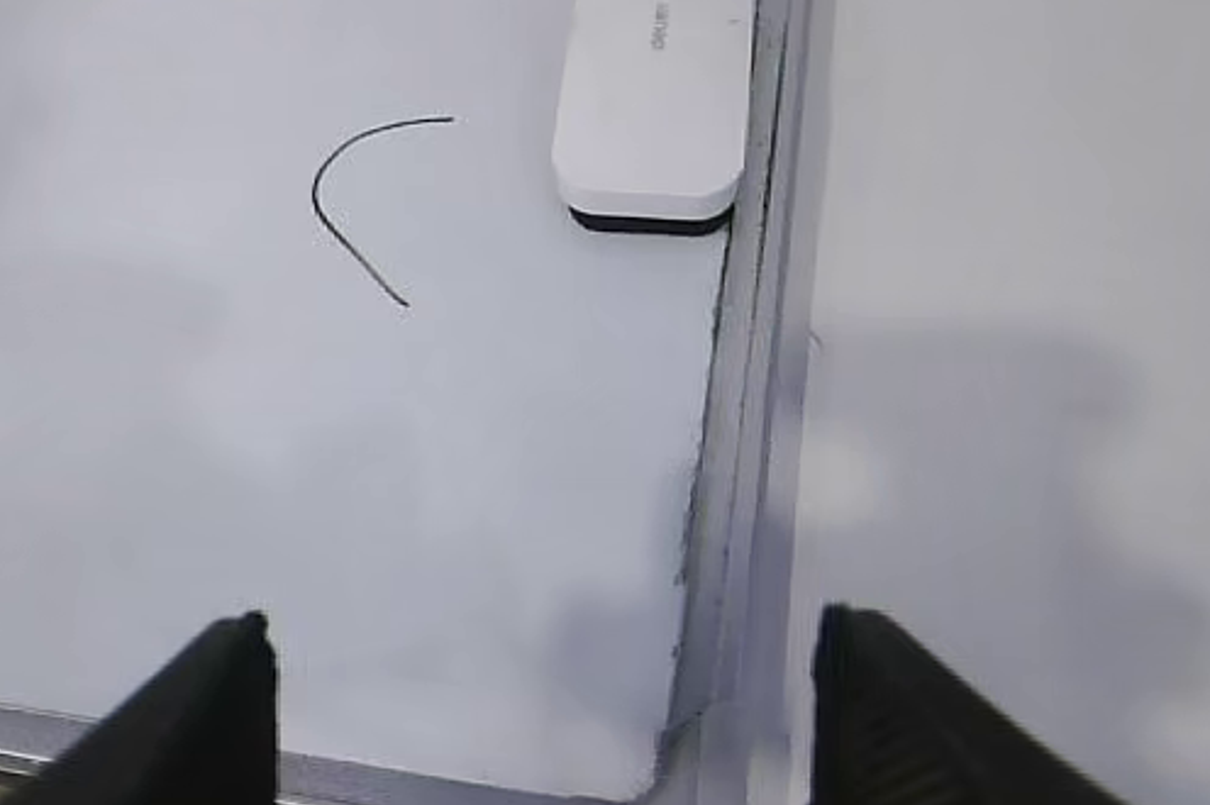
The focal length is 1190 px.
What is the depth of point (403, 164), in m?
0.418
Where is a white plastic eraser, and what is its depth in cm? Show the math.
Location: (657, 76)
Endpoints: (563, 76), (751, 87)
Span in pixels = sqrt((751 - 563)**2 + (87 - 76)**2) = 188 px
True span ~ 6.4 cm
Distance from the camera = focal length * true span / span in pixels = 1190 * 6.4 / 188 = 40.5 cm
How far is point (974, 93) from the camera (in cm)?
43.0
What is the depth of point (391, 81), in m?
0.439
